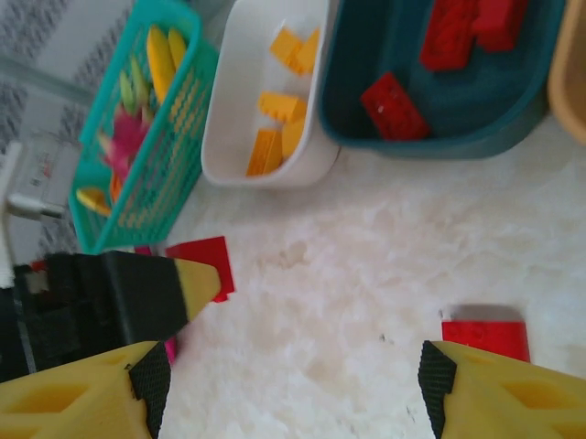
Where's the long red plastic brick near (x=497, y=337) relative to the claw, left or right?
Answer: Going by the photo, right.
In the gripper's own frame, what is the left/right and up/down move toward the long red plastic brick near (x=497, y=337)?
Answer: The sideways and vertical offset from the gripper's axis to the long red plastic brick near (x=497, y=337) is 129 mm to the right and 91 mm down.
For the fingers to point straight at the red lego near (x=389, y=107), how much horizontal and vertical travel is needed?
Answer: 82 mm to the right and 29 mm up, roughly.
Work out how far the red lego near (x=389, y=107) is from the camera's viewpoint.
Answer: Approximately 302 mm.
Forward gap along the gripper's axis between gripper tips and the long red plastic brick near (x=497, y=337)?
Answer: 102 mm.
